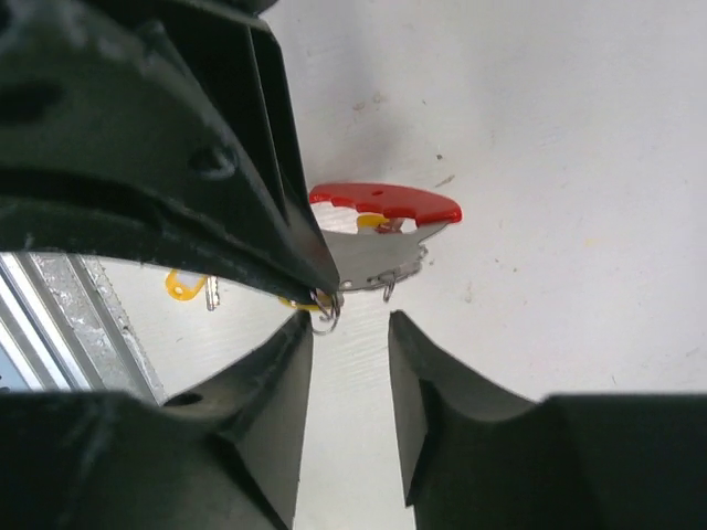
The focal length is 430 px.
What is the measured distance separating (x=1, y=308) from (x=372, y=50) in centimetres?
29.4

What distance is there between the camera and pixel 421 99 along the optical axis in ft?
0.86

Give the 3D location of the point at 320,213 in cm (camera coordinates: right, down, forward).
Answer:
(-2.2, -3.6, 28.2)

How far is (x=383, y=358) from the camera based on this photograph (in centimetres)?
32.6

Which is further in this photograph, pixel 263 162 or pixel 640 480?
pixel 263 162

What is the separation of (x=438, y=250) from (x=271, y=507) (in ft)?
0.78

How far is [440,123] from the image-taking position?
0.883ft

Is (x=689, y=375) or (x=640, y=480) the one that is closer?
(x=640, y=480)

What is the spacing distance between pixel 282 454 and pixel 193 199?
55 mm

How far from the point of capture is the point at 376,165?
274 millimetres

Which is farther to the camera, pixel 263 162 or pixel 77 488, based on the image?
pixel 263 162

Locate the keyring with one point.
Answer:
[180, 288]

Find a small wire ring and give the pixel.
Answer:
(324, 311)

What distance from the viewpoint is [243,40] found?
3.90 inches

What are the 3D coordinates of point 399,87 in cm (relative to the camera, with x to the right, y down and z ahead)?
(2.7, -10.9, 25.9)

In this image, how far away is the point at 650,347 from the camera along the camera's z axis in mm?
348

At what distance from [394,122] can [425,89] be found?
0.03 metres

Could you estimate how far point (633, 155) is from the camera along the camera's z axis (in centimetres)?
28.9

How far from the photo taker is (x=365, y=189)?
0.733 feet
